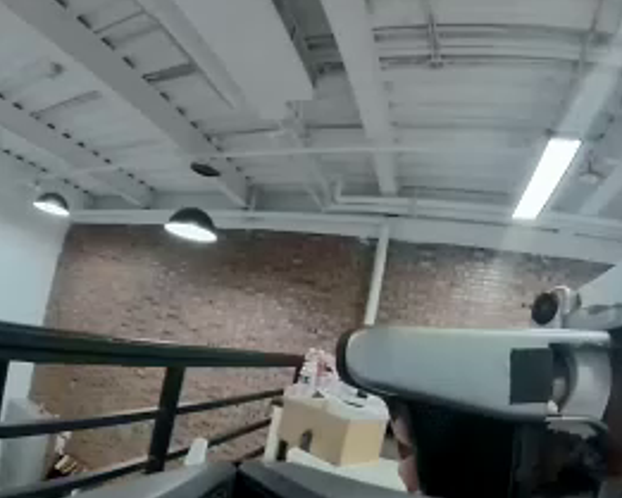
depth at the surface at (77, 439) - 14.7ft
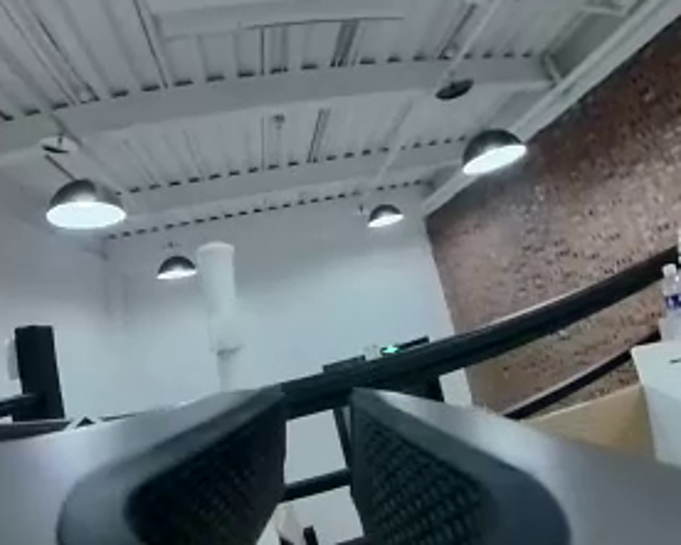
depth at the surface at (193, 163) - 12.6ft
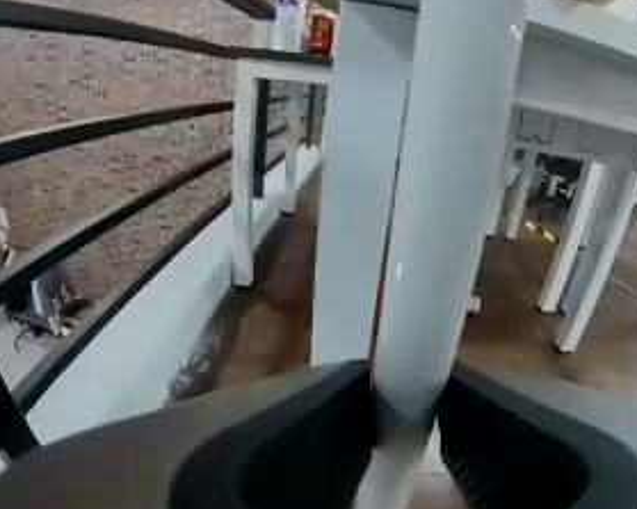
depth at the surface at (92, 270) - 13.8ft
